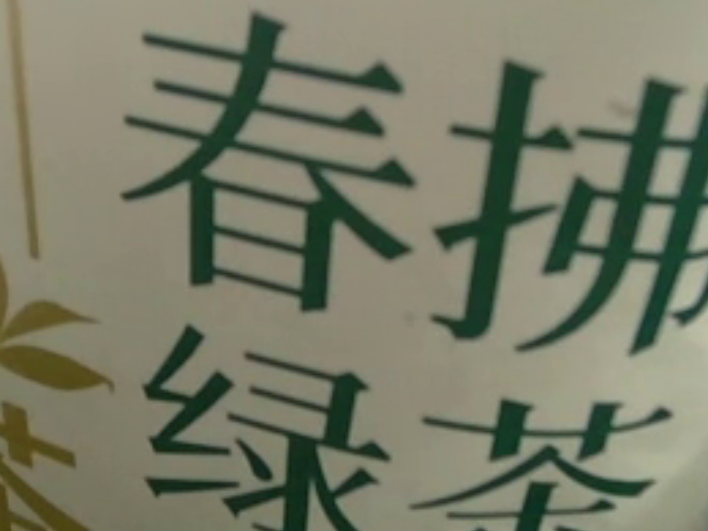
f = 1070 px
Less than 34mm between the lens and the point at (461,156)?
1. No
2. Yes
1
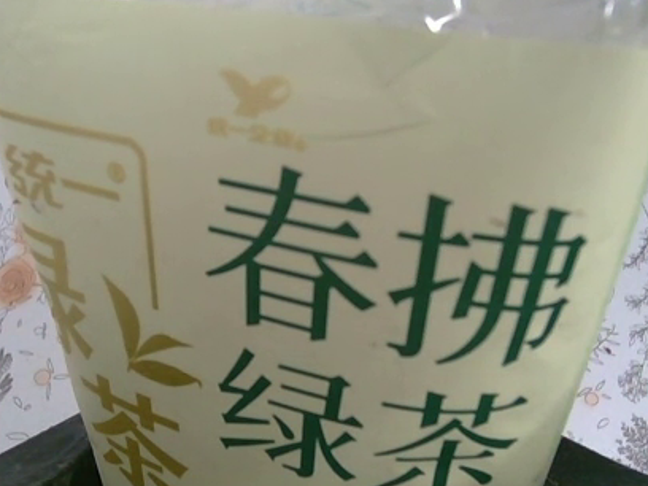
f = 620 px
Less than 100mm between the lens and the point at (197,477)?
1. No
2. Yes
2
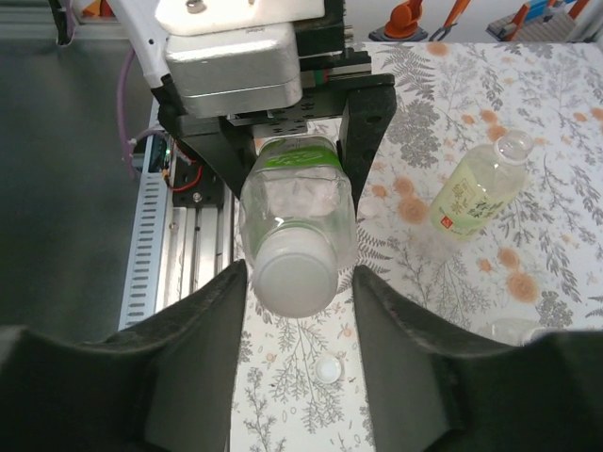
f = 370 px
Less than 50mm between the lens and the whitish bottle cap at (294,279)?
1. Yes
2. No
2
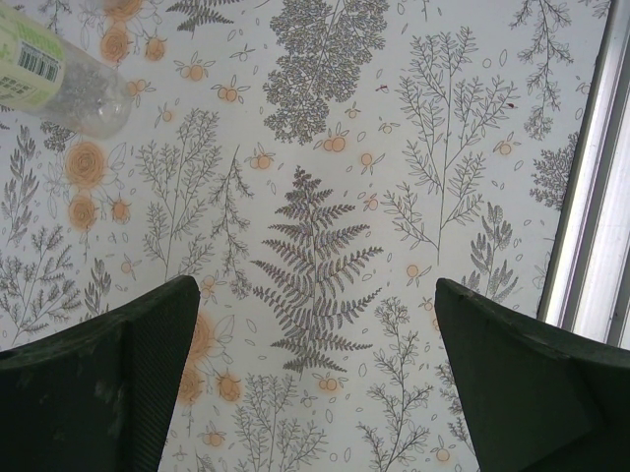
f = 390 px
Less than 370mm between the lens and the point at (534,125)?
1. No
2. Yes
2
